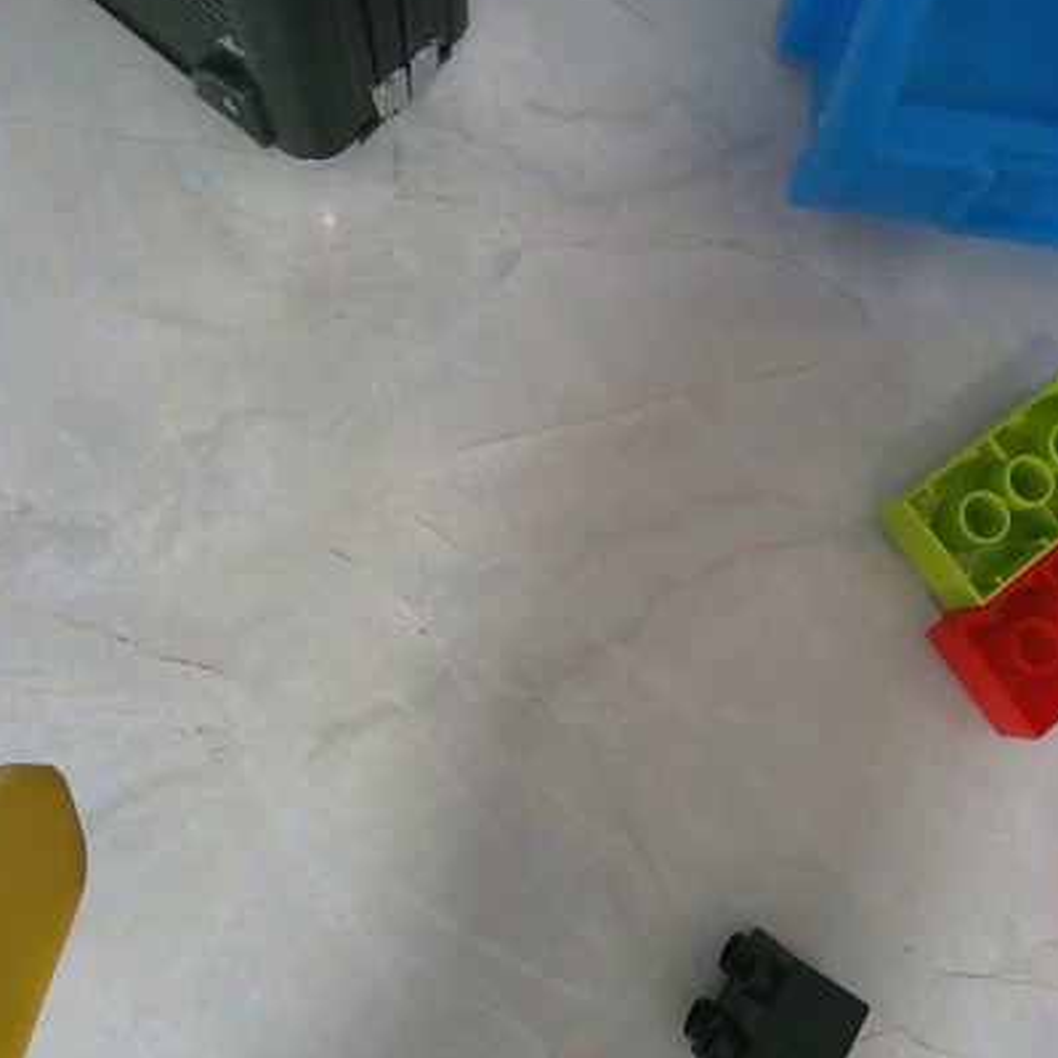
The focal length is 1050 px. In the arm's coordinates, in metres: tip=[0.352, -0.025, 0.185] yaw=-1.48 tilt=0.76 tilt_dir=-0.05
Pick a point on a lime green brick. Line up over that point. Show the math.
Lime green brick: pixel (1022, 490)
Going straight down, the gripper lands at: (502, 774)
Error right in the image: about 0.131 m
Error up in the image: about 0.068 m
Image right, in the arm's axes = (cos(yaw), sin(yaw)) = (cos(-1.48), sin(-1.48)) = (0.091, -0.996)
Image up, in the arm's axes = (-sin(yaw), cos(yaw)) = (0.996, 0.091)
Move = error right * image right + error up * image up = 0.131 * (0.091, -0.996) + 0.068 * (0.996, 0.091) = (0.080, -0.124) m
Goal = tip + move = (0.352, -0.025) + (0.080, -0.124) = (0.432, -0.149) m
Distance to move = sqrt(0.080^2 + (-0.124)^2) = 0.148 m
Lined up before the move (within 0.02 m)? 0.148 >= 0.02, so no
